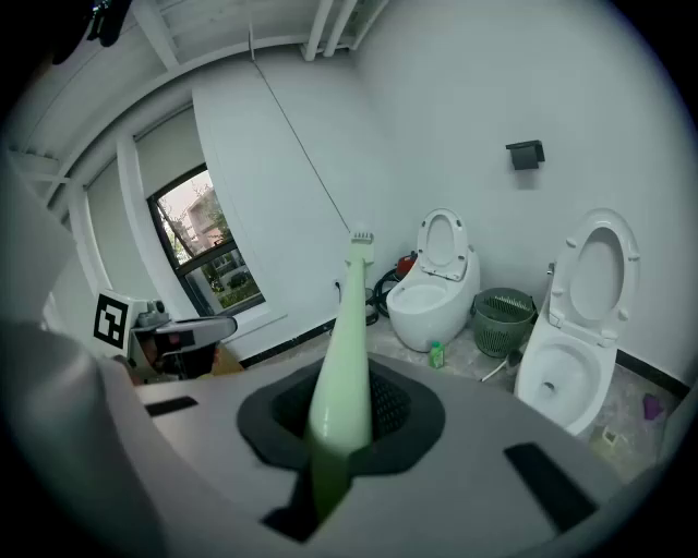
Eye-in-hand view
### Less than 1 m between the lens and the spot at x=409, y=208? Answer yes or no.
no

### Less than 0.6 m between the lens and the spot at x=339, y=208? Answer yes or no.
no

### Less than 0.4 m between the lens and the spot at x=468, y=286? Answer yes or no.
no

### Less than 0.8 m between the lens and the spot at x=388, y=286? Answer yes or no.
no

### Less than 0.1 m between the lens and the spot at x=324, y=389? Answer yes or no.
yes

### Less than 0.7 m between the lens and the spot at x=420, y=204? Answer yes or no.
no

